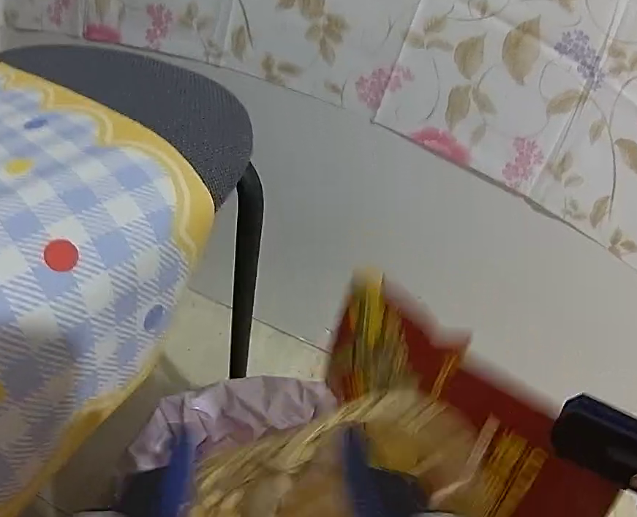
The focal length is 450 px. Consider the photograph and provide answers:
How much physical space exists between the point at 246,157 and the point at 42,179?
5.16 inches

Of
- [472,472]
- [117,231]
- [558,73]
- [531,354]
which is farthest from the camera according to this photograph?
[531,354]

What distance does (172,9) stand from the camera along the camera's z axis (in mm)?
517

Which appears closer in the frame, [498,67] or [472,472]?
[472,472]

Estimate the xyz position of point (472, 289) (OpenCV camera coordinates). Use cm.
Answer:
(22.2, 4.0, 62.1)

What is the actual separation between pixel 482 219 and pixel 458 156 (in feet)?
0.29

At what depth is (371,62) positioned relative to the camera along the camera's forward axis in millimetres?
499

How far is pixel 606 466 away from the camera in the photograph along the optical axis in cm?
11.9

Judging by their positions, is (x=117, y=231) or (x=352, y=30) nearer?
(x=117, y=231)

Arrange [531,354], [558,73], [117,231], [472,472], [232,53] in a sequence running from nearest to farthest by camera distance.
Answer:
[472,472] → [117,231] → [558,73] → [232,53] → [531,354]

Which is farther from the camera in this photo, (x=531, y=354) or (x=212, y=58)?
(x=531, y=354)

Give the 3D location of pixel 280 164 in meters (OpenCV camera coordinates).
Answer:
(-0.050, -0.130, 0.608)

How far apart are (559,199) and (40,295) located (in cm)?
55.7

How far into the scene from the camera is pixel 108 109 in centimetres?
24.8

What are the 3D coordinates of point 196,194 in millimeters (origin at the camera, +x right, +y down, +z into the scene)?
(-62, -34, 224)

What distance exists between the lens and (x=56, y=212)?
6.78 inches

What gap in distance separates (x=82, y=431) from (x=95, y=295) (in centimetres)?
7.5

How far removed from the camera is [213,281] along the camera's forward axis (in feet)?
2.52

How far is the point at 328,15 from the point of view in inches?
18.90

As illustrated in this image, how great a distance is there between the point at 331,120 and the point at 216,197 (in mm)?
353

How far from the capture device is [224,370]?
2.286 feet

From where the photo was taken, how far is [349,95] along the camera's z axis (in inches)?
20.82

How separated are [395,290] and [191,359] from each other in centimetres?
33.9
